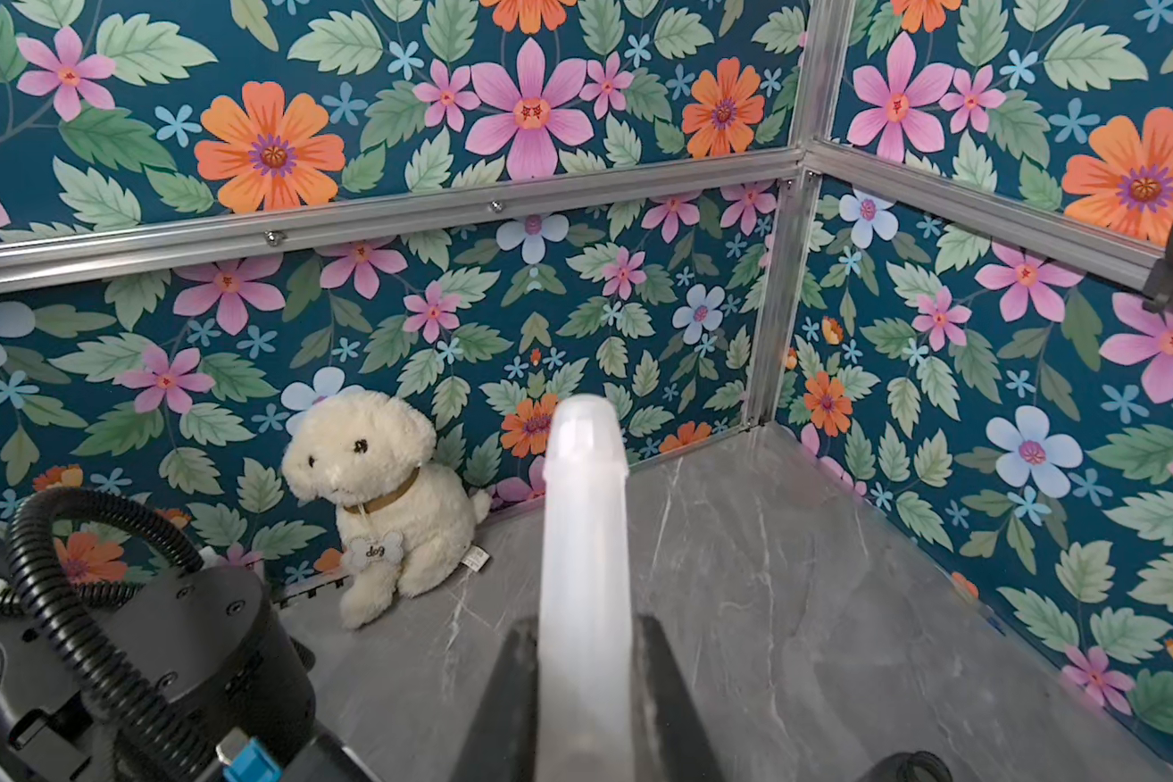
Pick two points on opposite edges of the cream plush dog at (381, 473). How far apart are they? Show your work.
Physical size: about 21.7 cm
Endpoints: (349, 393), (428, 589)
Apparent size = sqrt((428 - 349)^2 + (589 - 393)^2) = 211 px
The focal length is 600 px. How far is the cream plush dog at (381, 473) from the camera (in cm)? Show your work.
Distance = focal length * physical size / apparent size = 600 * 21.7 / 211 = 61.7 cm
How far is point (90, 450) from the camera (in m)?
0.577
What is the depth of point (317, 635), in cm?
62.3
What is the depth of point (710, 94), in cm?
71.4
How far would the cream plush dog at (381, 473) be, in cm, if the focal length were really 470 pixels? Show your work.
Distance = focal length * physical size / apparent size = 470 * 21.7 / 211 = 48.3 cm
